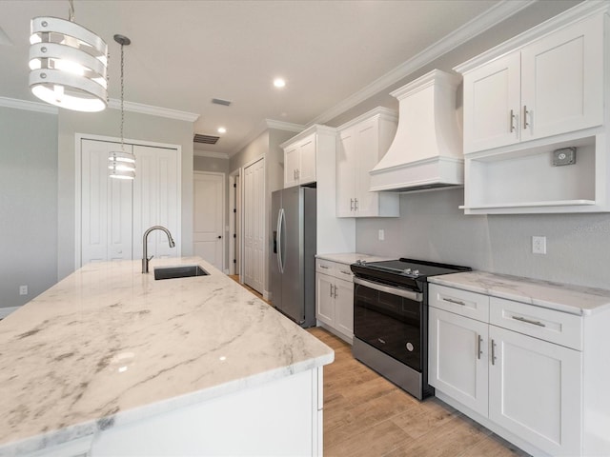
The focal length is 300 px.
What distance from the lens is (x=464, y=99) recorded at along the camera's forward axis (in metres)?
2.20

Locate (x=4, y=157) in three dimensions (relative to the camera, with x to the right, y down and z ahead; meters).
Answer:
(-3.82, -0.90, 3.83)

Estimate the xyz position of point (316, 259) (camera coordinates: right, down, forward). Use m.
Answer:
(0.14, 0.37, 3.62)

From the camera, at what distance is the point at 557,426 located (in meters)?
1.51

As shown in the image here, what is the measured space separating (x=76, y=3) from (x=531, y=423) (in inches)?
157

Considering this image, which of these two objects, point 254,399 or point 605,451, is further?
point 605,451

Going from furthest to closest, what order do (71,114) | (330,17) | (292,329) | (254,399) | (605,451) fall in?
(71,114), (330,17), (605,451), (292,329), (254,399)

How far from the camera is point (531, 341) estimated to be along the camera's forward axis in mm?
1597

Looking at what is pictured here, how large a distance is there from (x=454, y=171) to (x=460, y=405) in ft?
5.45

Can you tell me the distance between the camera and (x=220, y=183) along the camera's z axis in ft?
22.4

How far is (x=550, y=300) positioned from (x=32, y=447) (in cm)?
200

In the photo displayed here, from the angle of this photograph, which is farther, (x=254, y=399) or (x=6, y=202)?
(x=6, y=202)

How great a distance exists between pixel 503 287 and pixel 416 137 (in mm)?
1352

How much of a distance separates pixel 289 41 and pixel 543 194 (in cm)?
234

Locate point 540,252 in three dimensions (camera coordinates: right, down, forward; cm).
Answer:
(159, 16, 203)

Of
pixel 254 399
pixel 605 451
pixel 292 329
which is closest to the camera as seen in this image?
pixel 254 399

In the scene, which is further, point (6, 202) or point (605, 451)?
point (6, 202)

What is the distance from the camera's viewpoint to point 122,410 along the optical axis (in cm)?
61

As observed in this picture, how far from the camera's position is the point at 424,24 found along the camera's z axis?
243 cm

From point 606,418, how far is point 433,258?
147 cm

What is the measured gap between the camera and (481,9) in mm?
2260

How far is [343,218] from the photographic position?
12.4ft

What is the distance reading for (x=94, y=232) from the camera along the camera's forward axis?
3844 mm
